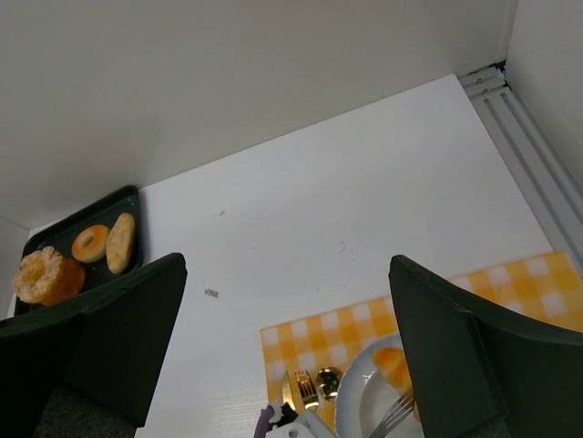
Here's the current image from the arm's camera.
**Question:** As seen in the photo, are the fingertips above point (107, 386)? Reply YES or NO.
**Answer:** YES.

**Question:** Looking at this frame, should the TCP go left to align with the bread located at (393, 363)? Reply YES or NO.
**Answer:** NO.

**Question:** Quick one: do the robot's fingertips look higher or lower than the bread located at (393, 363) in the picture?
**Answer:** Higher.

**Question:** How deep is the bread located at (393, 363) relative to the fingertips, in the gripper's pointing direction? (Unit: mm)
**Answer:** Approx. 72 mm.

